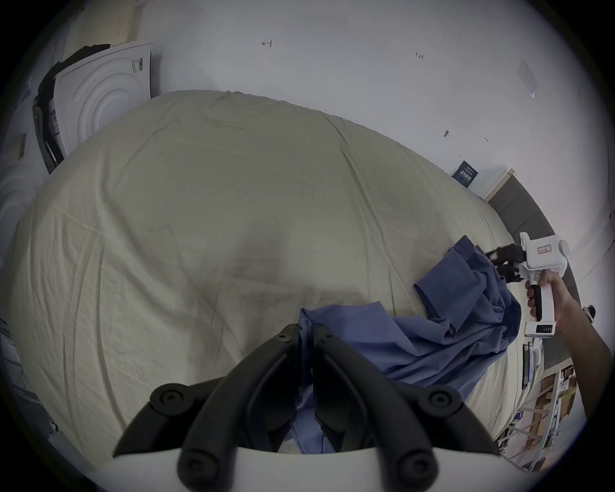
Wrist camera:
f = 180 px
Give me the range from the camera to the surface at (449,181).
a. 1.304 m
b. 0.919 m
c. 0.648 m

c. 0.648 m

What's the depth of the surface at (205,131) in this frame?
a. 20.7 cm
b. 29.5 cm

b. 29.5 cm

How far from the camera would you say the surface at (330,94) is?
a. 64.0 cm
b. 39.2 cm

a. 64.0 cm

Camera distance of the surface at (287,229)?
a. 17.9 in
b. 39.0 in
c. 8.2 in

c. 8.2 in

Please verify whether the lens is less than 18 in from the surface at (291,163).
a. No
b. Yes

b. Yes

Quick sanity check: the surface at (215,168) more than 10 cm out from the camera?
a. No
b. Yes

b. Yes

